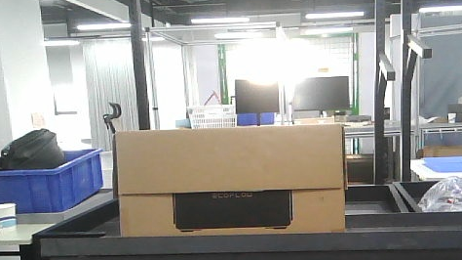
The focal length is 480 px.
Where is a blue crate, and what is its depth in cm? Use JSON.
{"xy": [42, 191], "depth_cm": 165.9}
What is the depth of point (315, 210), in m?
0.988
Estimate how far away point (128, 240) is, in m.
0.990
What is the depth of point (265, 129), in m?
0.967
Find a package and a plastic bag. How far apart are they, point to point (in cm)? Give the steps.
Package: at (256, 179), depth ≈ 98.3 cm
Plastic bag: at (451, 194), depth ≈ 171.1 cm
Gap in the image plane ≈ 65.0 cm
Depth gap = 171.1 - 98.3 = 72.8 cm
Total distance = √(gap in the image plane² + depth gap²) = √(65.0² + 72.8²) = 97.6 cm
